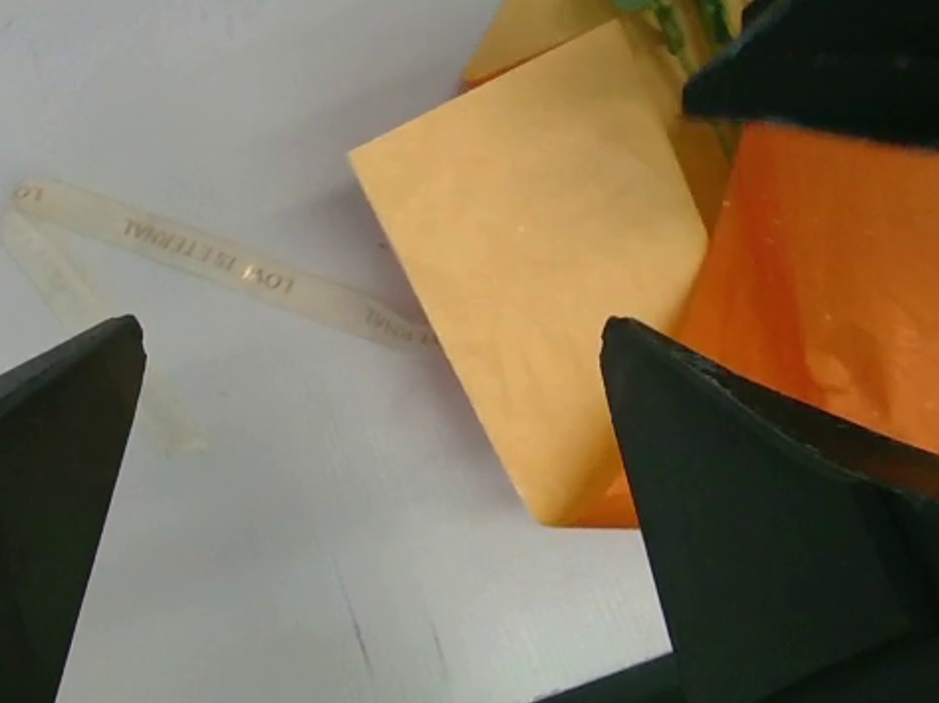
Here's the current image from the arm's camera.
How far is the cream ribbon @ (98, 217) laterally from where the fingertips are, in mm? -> left: 172
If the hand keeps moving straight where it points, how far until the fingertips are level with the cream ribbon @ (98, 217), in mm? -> 236
